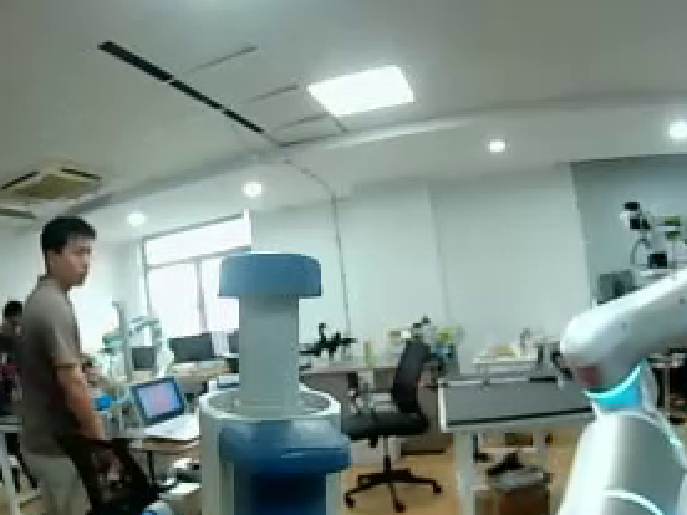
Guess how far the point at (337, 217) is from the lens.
Somewhere near 577.9 cm.

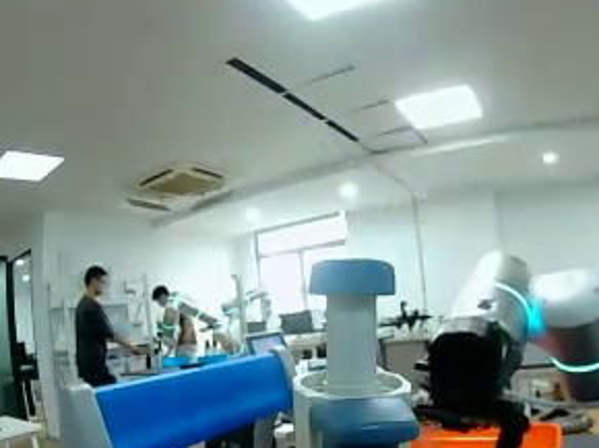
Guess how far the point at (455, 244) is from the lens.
Somewhere near 533.0 cm.

